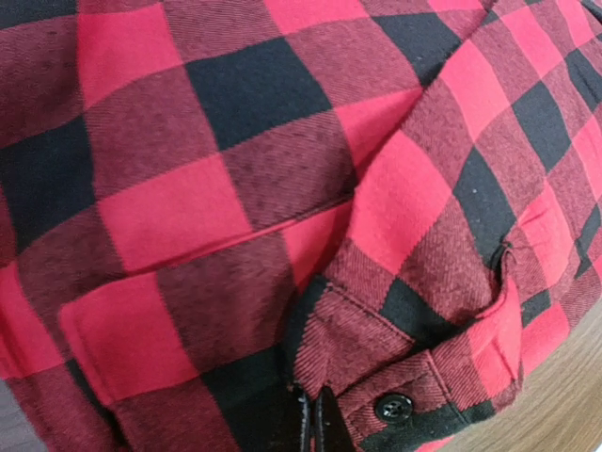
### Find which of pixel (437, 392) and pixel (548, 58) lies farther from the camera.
pixel (548, 58)

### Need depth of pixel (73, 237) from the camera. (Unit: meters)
0.078

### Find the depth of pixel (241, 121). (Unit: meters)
0.094

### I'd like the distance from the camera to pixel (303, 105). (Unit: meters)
0.099

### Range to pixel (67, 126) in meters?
0.083

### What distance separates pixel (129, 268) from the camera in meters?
0.082

